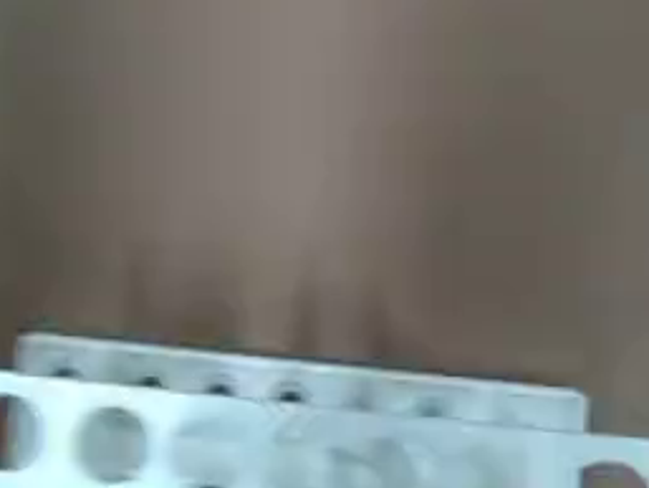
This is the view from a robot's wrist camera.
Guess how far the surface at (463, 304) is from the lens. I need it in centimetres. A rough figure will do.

40 cm

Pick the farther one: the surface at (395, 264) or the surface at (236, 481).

the surface at (395, 264)

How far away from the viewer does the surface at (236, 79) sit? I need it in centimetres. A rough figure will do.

39 cm

